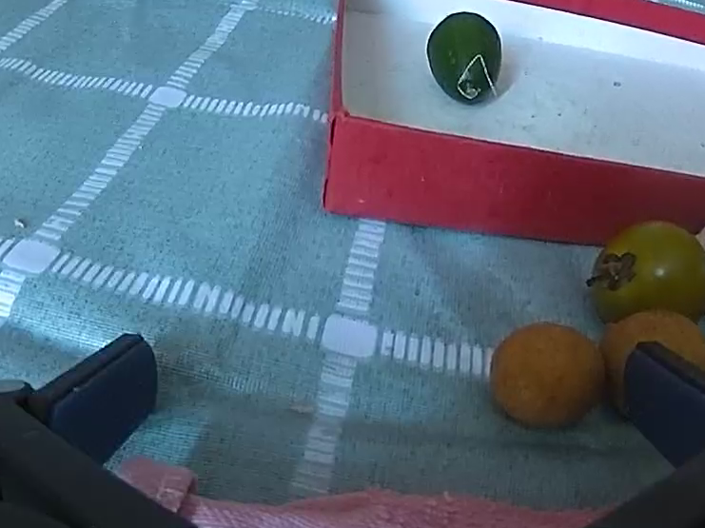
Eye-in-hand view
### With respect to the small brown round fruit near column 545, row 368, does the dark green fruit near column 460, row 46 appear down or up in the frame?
Up.

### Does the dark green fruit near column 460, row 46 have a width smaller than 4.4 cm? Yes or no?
Yes.

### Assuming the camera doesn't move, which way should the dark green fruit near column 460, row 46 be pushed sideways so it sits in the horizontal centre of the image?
Left.

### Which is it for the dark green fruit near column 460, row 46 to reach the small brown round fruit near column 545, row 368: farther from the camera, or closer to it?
Closer.

